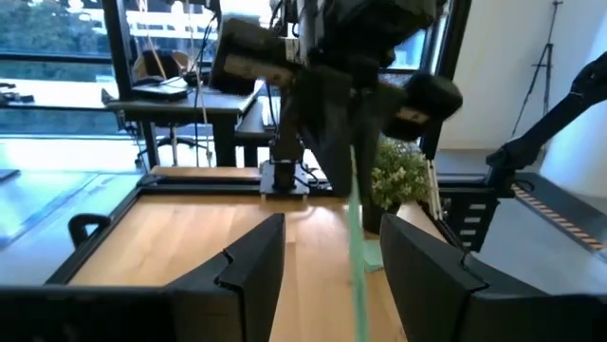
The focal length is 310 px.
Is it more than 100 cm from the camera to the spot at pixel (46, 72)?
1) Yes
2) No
1
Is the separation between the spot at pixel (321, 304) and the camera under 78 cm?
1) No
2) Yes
2
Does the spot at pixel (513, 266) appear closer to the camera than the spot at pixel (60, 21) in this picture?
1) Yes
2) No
1
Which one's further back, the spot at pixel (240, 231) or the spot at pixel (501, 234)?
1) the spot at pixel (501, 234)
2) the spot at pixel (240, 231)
1
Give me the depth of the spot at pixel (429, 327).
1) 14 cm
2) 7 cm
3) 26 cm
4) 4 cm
2
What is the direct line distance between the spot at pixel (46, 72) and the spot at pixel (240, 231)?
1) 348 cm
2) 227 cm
1
